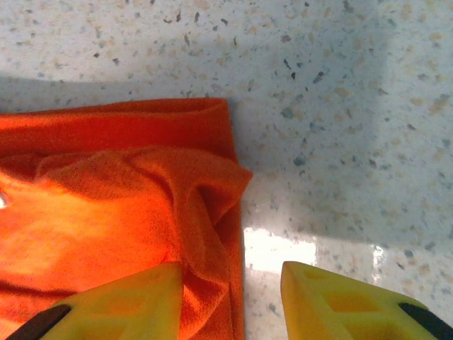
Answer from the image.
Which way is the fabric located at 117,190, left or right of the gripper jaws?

My answer: left.

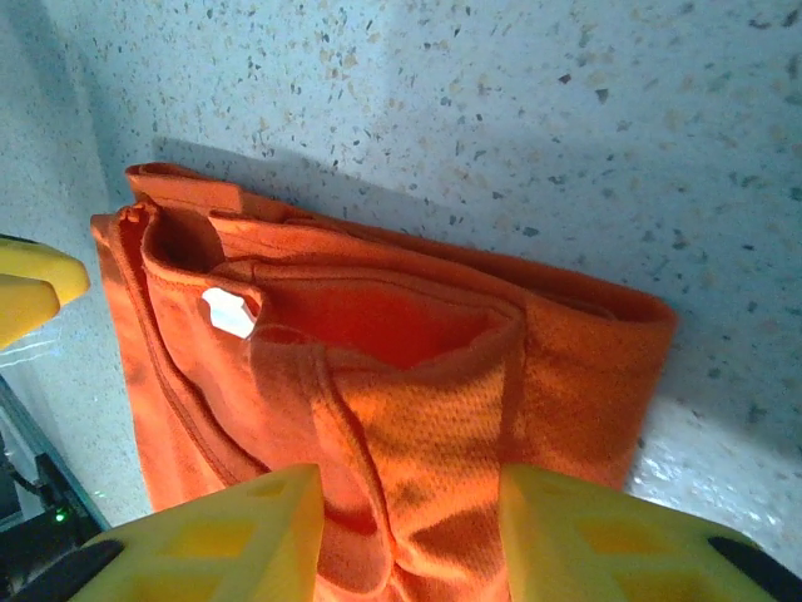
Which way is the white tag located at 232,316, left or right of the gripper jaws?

My answer: left.

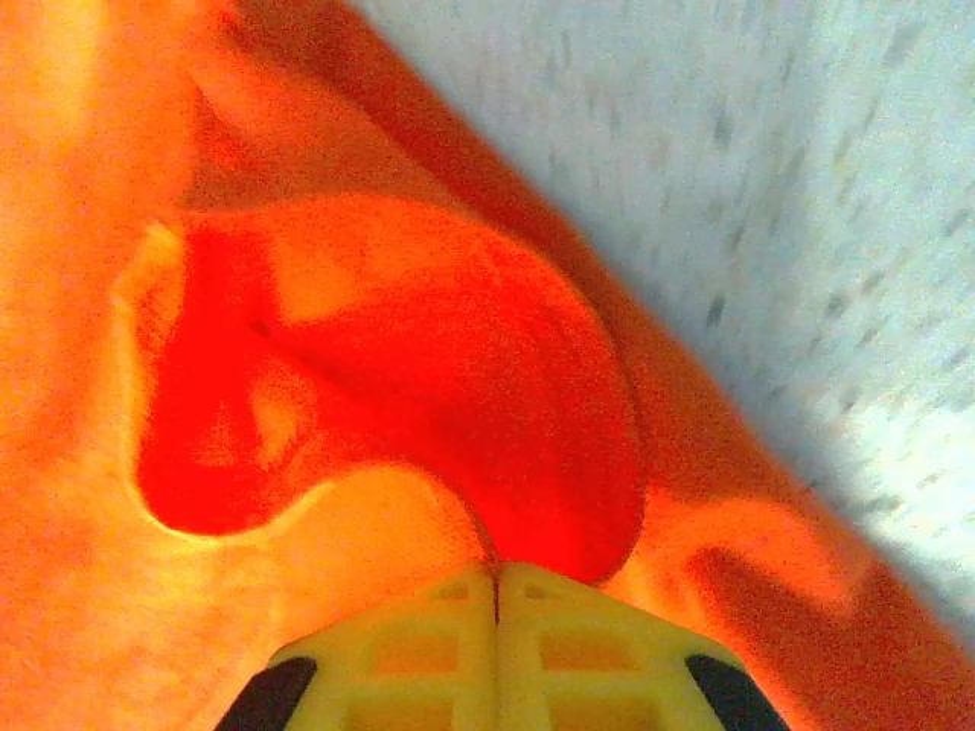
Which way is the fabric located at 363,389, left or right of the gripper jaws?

My answer: left.

